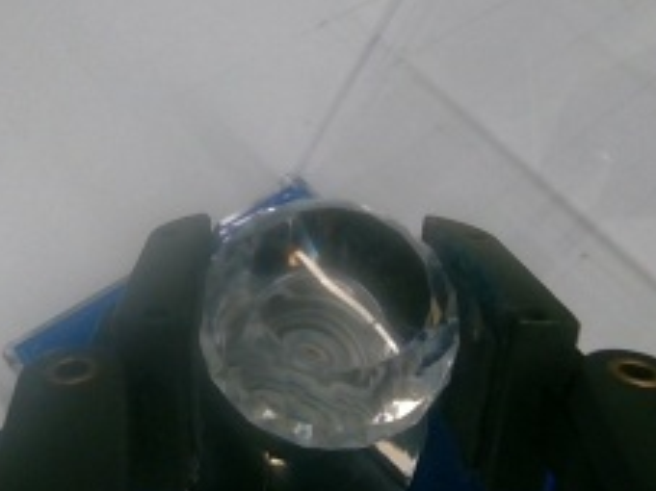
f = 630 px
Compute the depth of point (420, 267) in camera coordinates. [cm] Roughly 9.2 cm from the viewpoint.
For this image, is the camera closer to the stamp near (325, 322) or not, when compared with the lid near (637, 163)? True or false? true
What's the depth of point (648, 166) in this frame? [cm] 22.1 cm or so.
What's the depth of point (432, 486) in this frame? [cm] 13.6 cm or so.
